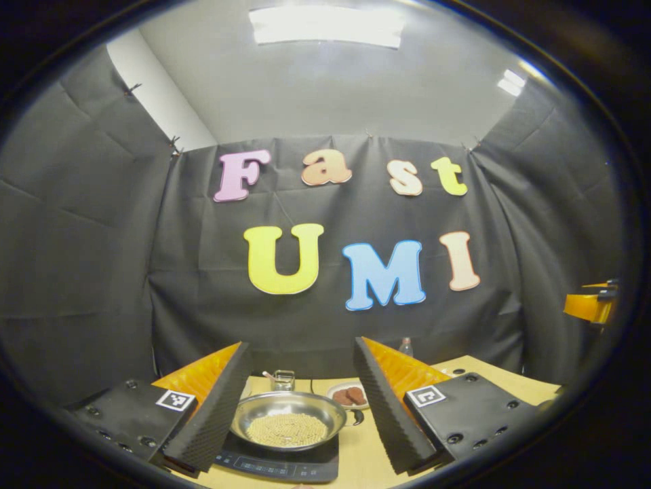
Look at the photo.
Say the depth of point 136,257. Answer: 71.9 cm.
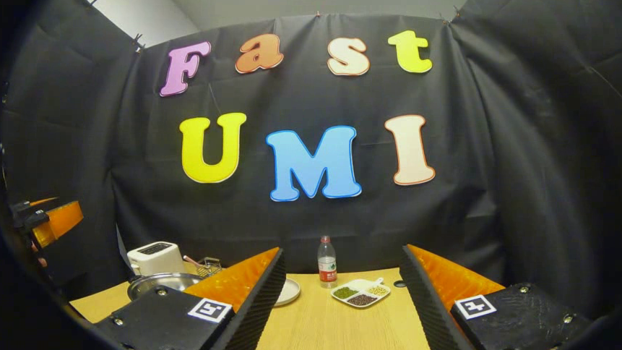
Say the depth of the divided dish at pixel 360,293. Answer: 64.0 cm.
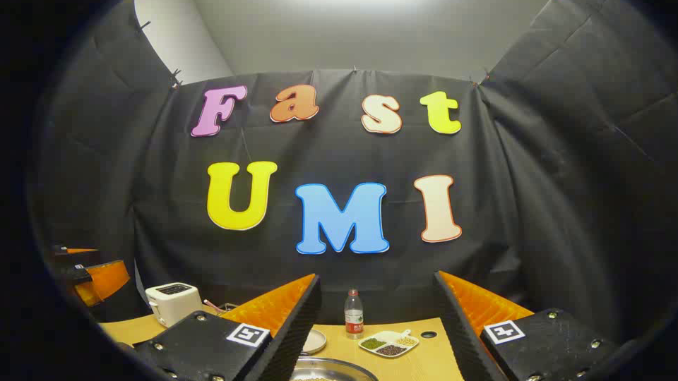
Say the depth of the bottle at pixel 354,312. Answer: 64.2 cm.
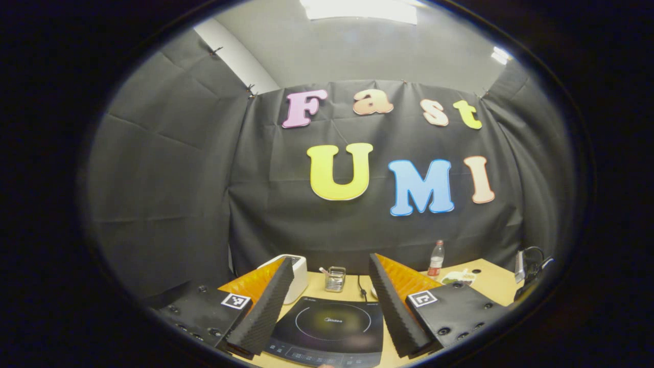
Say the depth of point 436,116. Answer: 80.9 cm.
